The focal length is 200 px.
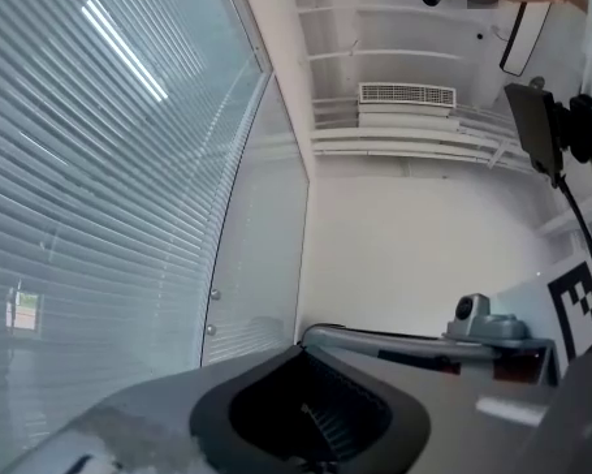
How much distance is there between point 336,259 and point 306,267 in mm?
307

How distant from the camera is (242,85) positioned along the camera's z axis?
69.4 cm

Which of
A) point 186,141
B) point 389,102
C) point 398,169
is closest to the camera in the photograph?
point 186,141

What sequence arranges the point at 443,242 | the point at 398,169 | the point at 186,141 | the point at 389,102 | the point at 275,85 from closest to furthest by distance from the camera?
the point at 186,141 → the point at 275,85 → the point at 389,102 → the point at 443,242 → the point at 398,169

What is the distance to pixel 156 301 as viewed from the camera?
1.276 ft

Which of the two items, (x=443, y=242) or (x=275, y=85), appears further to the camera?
(x=443, y=242)

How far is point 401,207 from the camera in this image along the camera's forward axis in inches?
78.22

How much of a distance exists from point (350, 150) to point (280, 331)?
1.80m

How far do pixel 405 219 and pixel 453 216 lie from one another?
2.054ft

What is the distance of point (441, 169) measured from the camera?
2.10m

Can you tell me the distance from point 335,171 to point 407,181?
873 mm

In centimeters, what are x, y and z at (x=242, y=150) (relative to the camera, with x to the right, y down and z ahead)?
(-21.0, -34.2, 72.6)

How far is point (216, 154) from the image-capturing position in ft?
1.95

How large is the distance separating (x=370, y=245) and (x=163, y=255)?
5.975 feet

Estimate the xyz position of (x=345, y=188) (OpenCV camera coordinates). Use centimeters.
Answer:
(55.3, -55.0, 213.7)

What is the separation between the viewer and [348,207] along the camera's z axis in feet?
6.73

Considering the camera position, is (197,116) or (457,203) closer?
(197,116)

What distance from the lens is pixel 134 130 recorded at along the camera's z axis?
318 millimetres

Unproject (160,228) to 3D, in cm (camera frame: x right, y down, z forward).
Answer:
(-31.8, -2.1, 41.0)

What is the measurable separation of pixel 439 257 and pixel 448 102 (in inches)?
60.40

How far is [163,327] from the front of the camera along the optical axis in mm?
398

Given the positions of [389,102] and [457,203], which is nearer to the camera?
[389,102]

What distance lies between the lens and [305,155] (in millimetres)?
1721
